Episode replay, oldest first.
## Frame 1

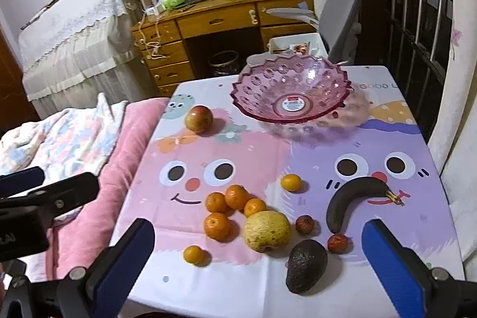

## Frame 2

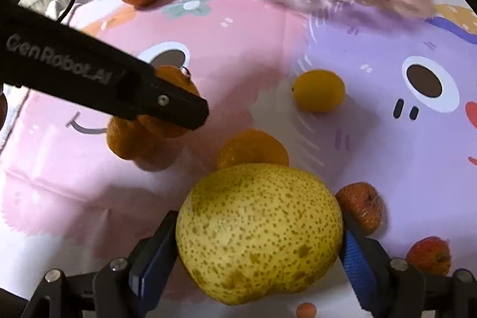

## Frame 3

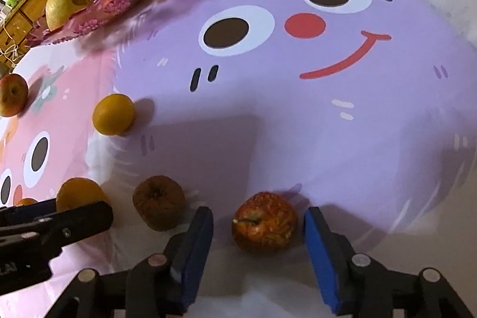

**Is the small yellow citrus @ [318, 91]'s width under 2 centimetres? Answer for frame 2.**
No.

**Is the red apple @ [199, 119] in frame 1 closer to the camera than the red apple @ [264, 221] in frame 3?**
No.

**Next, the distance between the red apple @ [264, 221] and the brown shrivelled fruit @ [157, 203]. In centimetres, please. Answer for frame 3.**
Approximately 6.0 centimetres.

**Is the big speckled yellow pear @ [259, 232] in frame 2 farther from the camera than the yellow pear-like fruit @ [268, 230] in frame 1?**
No.

